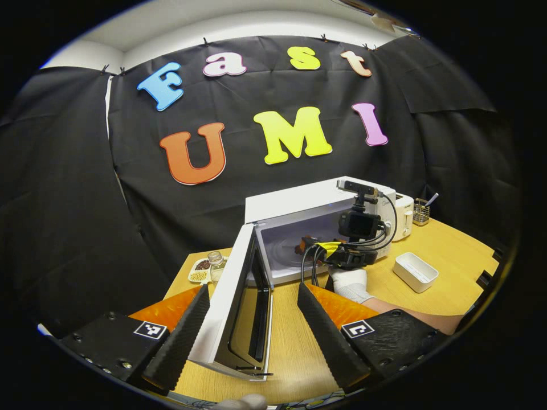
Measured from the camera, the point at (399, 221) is 0.509 meters away.
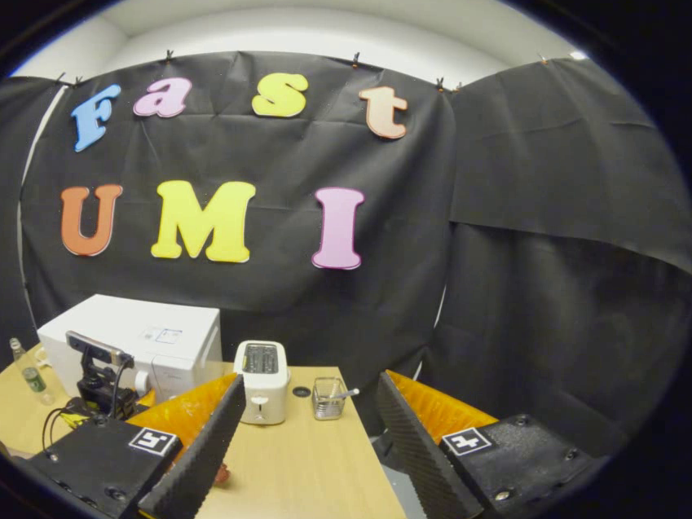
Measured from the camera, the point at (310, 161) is 0.847 meters away.
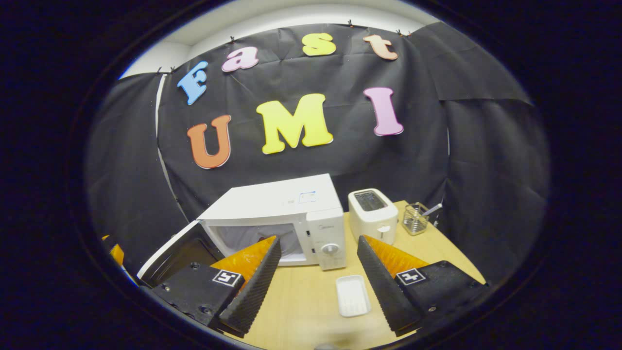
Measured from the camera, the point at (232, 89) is 0.633 meters away.
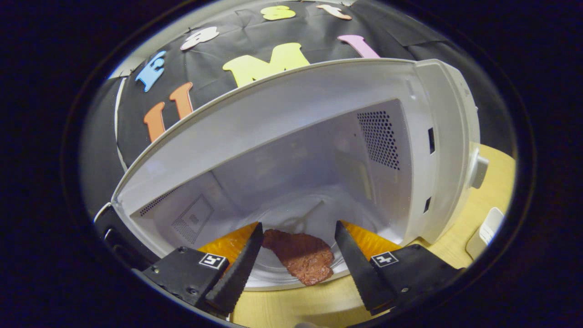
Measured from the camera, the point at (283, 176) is 0.328 meters away.
